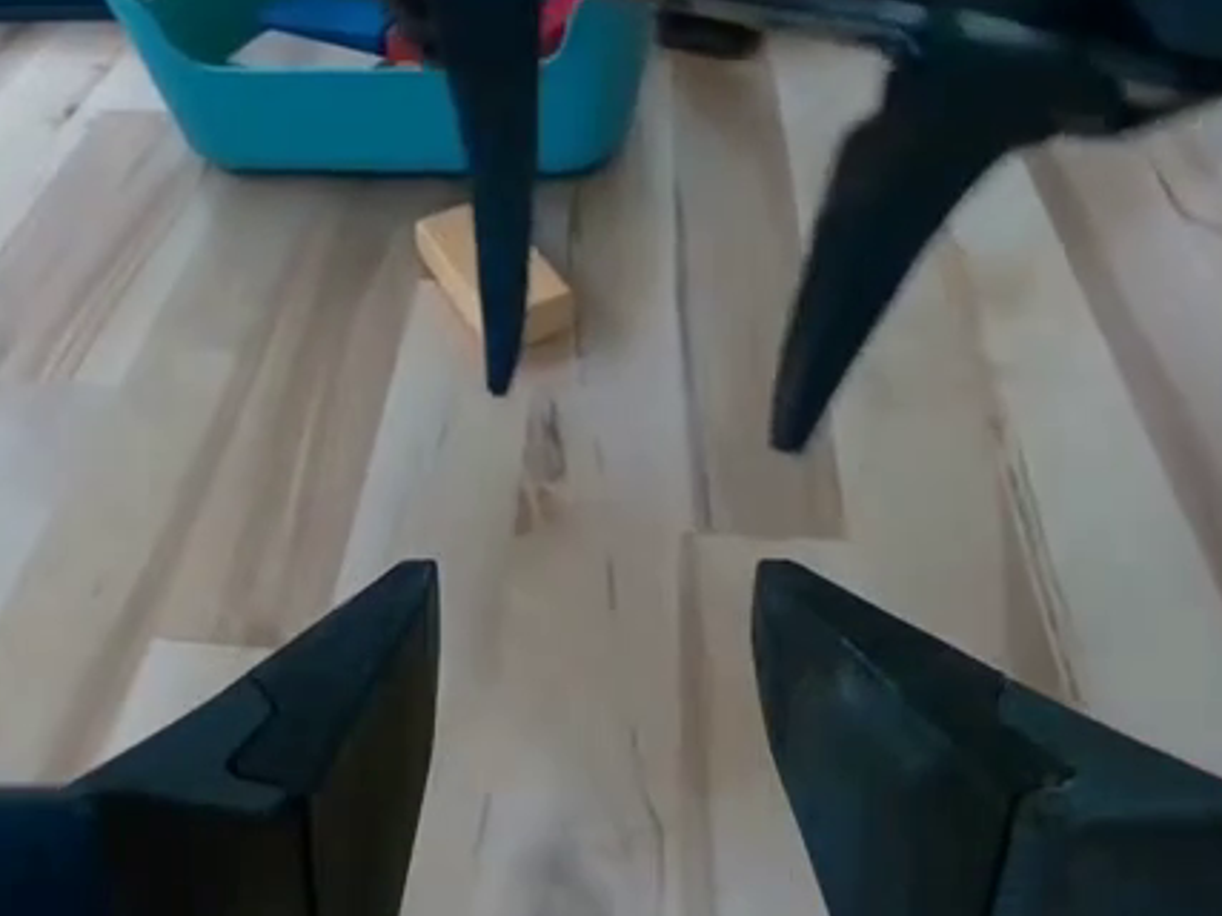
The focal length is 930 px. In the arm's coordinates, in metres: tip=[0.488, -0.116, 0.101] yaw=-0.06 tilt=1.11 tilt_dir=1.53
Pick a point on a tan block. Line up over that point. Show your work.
Tan block: pixel (450, 247)
Going straight down, the gripper lands at: (600, 907)
Gap right in the image ≈ -0.038 m
Gap up in the image ≈ 0.201 m
Image right, in the arm's axes = (cos(yaw), sin(yaw)) = (cos(-0.06), sin(-0.06)) = (0.998, -0.060)
Image up, in the arm's axes = (-sin(yaw), cos(yaw)) = (0.060, 0.998)
Move = gap right * image right + gap up * image up = -0.038 * (0.998, -0.060) + 0.201 * (0.060, 0.998) = (-0.026, 0.203) m
Goal = tip + move = (0.488, -0.116) + (-0.026, 0.203) = (0.462, 0.087) m
Distance to move = sqrt((-0.026)^2 + 0.203^2) = 0.205 m
Already lined up (within 0.02 m)? 0.205 >= 0.02, so no
